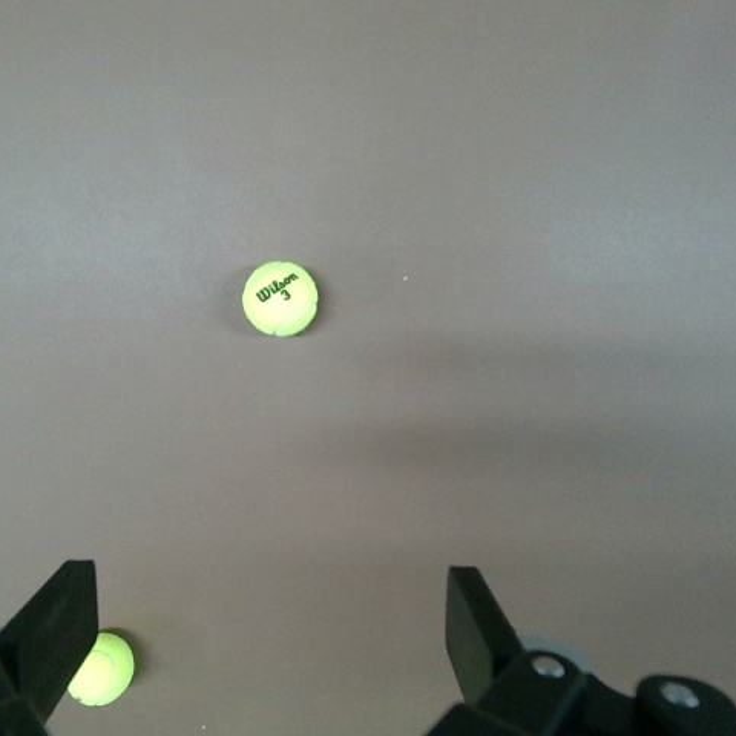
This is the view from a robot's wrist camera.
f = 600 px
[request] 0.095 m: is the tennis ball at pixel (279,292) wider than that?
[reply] no
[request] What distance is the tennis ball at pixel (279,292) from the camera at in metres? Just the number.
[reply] 0.525
